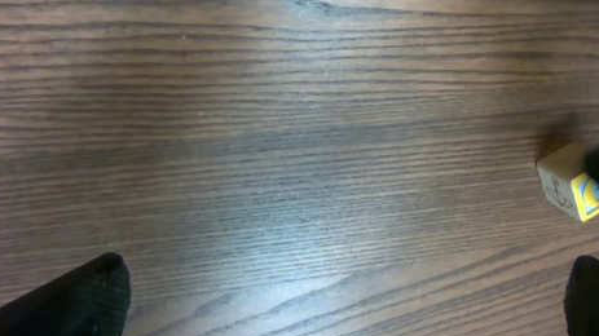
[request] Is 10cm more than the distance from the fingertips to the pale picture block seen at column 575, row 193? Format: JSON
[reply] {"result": false}
